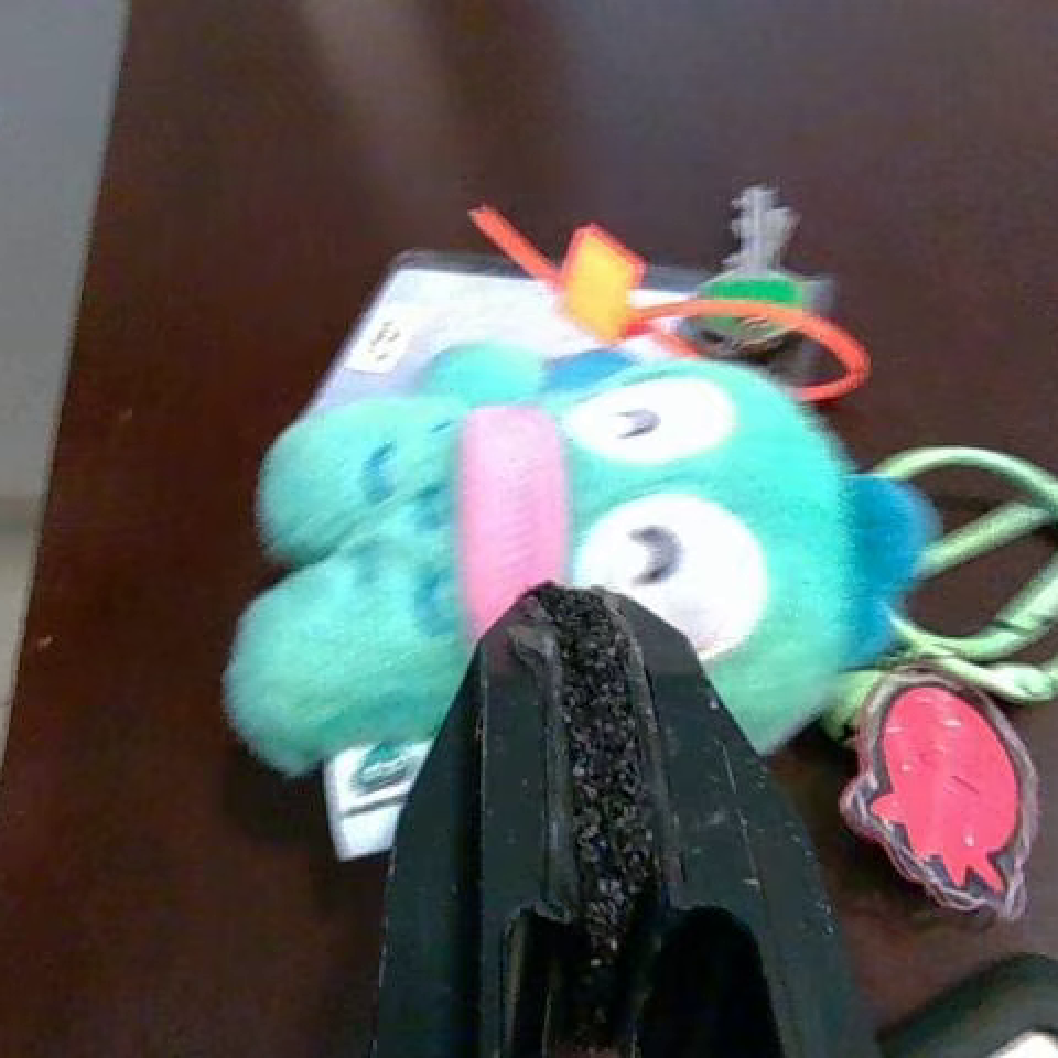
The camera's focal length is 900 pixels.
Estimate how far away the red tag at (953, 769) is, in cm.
13.9
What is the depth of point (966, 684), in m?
0.14
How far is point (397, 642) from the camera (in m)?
0.13
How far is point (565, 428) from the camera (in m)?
0.13
